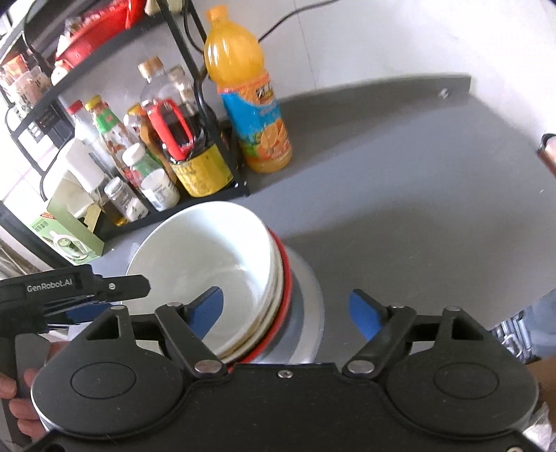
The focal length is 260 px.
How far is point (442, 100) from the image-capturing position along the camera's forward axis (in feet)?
1.55

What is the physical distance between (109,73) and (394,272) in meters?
0.63

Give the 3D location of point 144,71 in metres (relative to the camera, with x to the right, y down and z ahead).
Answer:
(-0.194, -0.217, 0.268)

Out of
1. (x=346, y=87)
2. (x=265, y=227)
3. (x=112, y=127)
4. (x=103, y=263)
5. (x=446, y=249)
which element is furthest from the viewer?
(x=346, y=87)

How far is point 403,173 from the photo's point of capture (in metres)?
0.38

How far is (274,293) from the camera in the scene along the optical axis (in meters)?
0.19

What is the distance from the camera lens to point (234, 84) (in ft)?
1.01

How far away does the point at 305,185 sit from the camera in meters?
0.41

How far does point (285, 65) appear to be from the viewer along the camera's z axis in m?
0.45

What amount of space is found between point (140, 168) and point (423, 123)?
540 mm

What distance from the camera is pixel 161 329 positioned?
76 millimetres

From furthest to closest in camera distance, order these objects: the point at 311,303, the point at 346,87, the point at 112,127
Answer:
the point at 346,87, the point at 112,127, the point at 311,303

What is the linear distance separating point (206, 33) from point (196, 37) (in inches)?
0.81

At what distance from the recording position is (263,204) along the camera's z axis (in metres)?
0.41

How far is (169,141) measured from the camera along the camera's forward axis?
1.075 feet

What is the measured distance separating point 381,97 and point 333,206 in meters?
0.33

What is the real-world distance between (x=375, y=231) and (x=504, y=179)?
0.27 m

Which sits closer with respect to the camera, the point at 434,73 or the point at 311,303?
the point at 311,303

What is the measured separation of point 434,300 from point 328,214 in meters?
0.19

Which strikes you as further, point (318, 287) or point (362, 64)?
point (362, 64)

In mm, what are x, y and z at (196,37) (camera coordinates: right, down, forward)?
(-164, -355, 358)

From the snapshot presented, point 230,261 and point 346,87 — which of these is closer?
point 230,261

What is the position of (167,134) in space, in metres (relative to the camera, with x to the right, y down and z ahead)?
(-0.164, -0.133, 0.317)
